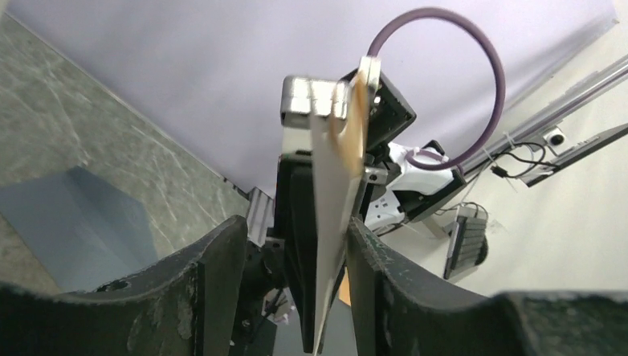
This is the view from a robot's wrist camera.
[request] At what distance from the camera does the surface at (x=389, y=126) appear, in cm? Round it. Use a full sentence.
[reply] The range from the camera to the surface at (x=389, y=126) is 32 centimeters.
[request] What's the straight distance from the surface at (x=621, y=219) over to the surface at (x=389, y=126), in cm? Round it. Use a full sentence.
[reply] The distance from the surface at (x=621, y=219) to the surface at (x=389, y=126) is 130 centimeters.
[request] Is the surface at (x=312, y=98) located more distant from the camera compared to the surface at (x=621, y=219)? True or false?
[reply] false
[request] Please tell me the depth of the surface at (x=558, y=223) as seen from the camera. Measure in cm. Round it. Use a full sentence.
[reply] The scene depth at the surface at (x=558, y=223) is 118 centimeters.
[request] How far would I have to move to get from the surface at (x=558, y=223) to the surface at (x=139, y=51) in a straight line, in cm? Round it. Use a full sentence.
[reply] A string stretched from the surface at (x=558, y=223) to the surface at (x=139, y=51) would measure 136 centimeters.
